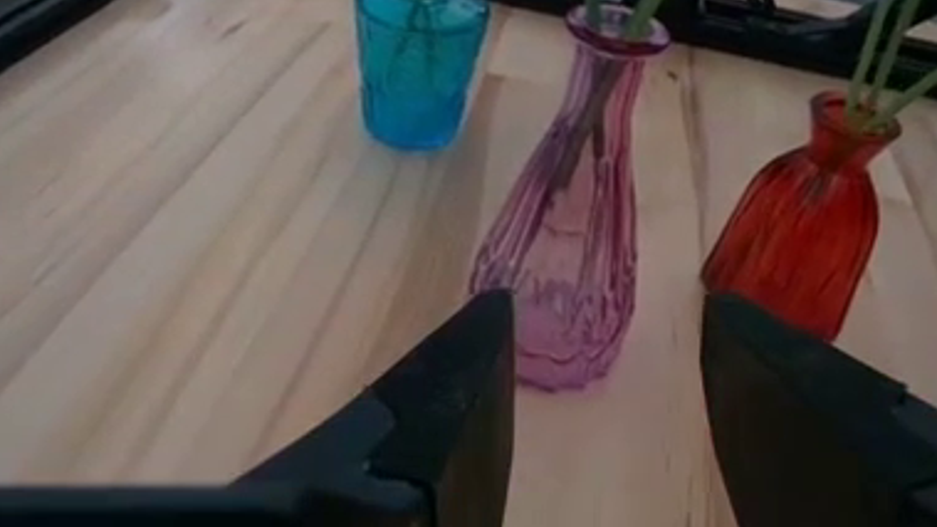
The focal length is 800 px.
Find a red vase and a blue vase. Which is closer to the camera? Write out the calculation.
Red vase: at (797, 223), depth ≈ 33.7 cm
Blue vase: at (419, 48), depth ≈ 40.7 cm
Depths: 33.7 < 40.7
Answer: red vase
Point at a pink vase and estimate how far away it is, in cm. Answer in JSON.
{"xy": [579, 211], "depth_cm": 30.0}
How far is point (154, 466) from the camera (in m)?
0.265
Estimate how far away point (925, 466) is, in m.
0.062
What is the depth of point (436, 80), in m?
0.419
